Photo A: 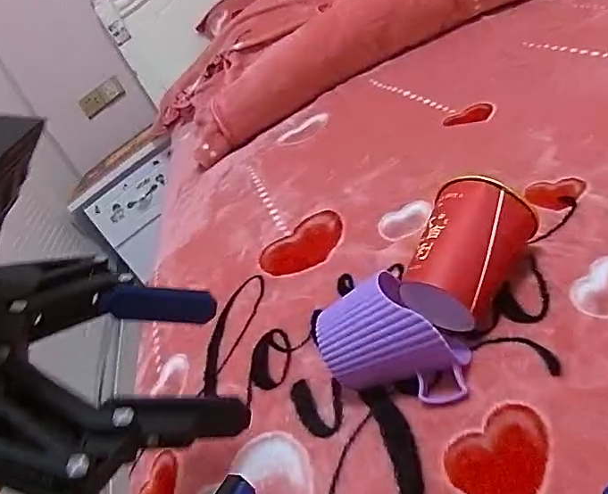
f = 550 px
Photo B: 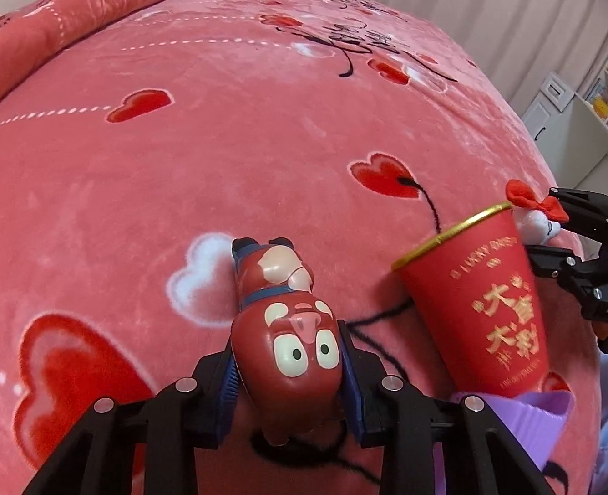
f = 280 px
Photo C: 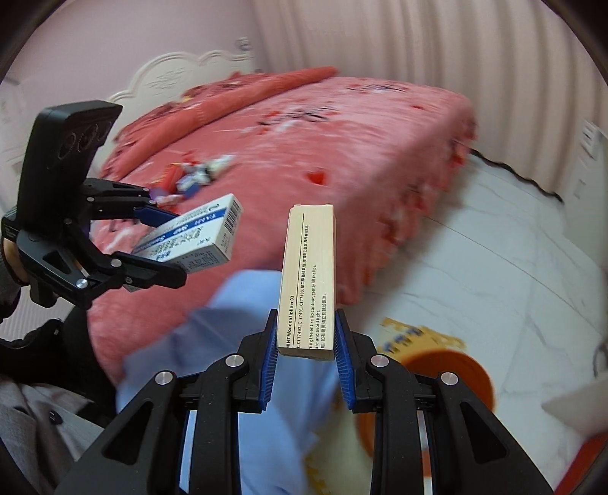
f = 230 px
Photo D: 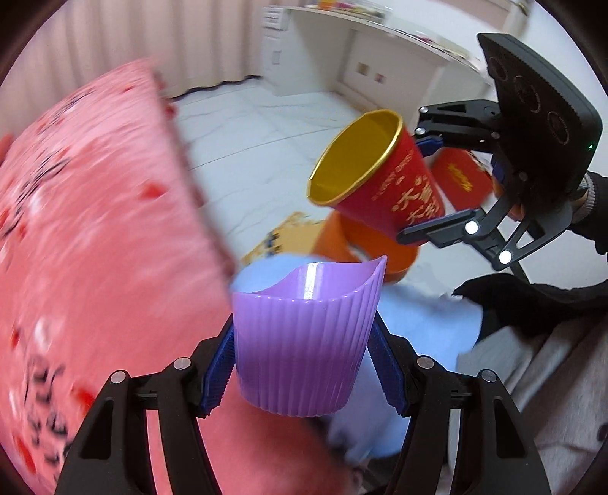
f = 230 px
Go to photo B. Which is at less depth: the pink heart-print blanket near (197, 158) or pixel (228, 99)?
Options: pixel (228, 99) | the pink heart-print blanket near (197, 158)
the pink heart-print blanket near (197, 158)
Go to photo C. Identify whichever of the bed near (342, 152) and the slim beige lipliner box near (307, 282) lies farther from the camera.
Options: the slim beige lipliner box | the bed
the bed
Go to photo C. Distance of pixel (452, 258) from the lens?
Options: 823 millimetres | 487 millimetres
823 millimetres
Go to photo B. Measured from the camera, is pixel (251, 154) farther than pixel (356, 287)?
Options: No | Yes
Yes
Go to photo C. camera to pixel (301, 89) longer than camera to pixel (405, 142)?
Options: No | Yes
Yes
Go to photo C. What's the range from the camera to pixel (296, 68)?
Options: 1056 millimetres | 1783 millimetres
1783 millimetres
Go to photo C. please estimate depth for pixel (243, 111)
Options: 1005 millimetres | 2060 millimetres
1005 millimetres
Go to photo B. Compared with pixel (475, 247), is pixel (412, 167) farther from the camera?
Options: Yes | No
Yes
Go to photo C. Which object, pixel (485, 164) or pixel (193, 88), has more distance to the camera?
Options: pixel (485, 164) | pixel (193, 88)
pixel (193, 88)
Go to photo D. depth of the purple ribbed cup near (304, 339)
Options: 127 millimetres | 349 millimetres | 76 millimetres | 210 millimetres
76 millimetres
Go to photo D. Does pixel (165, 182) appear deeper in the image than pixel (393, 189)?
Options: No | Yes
Yes
